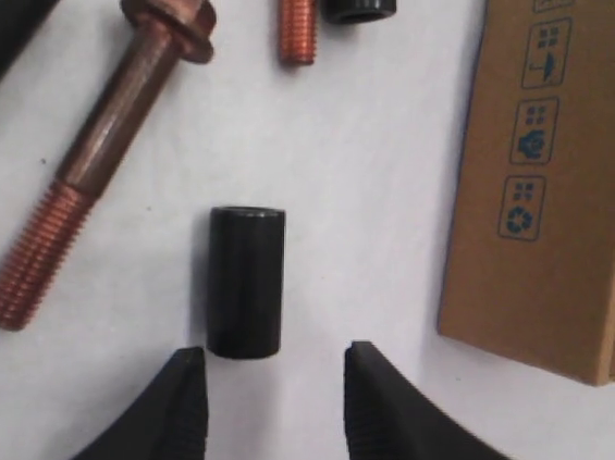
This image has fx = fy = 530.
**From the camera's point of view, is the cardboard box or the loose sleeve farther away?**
cardboard box

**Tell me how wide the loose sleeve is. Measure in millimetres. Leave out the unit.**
18

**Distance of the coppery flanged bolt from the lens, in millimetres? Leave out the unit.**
103

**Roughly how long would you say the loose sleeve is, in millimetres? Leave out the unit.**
35

